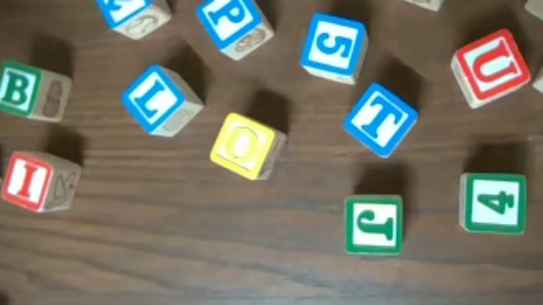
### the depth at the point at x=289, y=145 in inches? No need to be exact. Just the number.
13

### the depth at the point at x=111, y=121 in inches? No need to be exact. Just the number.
14

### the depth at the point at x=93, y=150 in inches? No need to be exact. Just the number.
14

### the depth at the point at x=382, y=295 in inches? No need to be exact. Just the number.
12

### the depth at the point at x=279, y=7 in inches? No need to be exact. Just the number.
13

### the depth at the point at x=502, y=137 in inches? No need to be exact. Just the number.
12

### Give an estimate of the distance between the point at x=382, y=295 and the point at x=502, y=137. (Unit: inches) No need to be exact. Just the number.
5

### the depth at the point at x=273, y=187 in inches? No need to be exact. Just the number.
13

